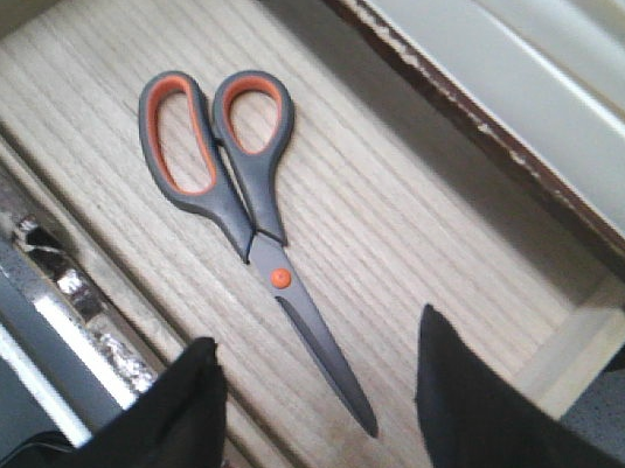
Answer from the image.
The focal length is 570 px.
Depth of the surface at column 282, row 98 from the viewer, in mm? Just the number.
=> 288
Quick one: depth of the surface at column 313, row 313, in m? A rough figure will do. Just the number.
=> 0.26
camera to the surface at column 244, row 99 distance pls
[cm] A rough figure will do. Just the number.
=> 30
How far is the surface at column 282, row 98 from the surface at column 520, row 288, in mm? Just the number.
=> 149
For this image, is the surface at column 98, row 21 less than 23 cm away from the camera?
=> No.
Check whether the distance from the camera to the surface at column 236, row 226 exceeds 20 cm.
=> Yes.
